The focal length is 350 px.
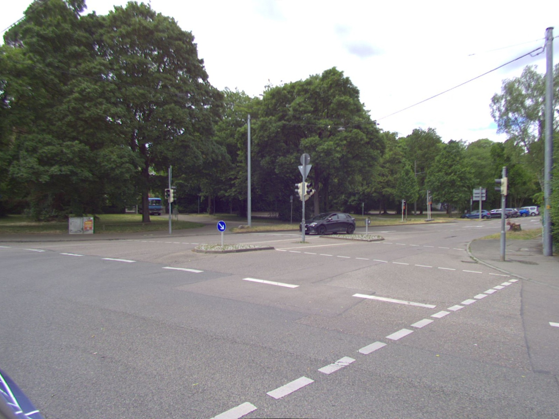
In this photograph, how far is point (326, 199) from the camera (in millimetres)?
45064

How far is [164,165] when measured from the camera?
3286 centimetres

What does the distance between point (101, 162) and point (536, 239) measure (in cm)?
2696

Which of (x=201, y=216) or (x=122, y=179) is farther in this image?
(x=201, y=216)

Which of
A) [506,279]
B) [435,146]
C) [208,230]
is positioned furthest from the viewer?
[435,146]

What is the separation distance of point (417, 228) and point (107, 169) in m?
25.5

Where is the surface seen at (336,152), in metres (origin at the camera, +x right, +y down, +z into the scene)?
(4.53, -4.41, 27.46)

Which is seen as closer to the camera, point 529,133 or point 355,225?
point 355,225

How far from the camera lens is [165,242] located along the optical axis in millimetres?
17919

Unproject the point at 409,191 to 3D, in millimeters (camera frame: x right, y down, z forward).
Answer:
(15582, -2127, 41712)

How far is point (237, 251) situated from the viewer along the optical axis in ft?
43.2

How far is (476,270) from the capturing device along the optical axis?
10306mm

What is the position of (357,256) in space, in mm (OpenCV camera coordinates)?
(2850, 1655, 12718)

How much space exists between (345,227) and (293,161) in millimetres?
8149

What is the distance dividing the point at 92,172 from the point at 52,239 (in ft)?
15.4

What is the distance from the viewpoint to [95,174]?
2360cm

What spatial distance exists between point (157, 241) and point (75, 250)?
505 centimetres

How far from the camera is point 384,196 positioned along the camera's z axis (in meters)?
61.3

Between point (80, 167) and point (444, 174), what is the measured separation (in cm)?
4667

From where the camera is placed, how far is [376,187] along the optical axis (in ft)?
171

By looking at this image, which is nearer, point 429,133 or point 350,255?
point 350,255

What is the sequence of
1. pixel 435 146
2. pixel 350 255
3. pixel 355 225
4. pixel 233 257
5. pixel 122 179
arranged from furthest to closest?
pixel 435 146
pixel 355 225
pixel 122 179
pixel 350 255
pixel 233 257

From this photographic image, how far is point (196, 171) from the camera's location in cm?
2963
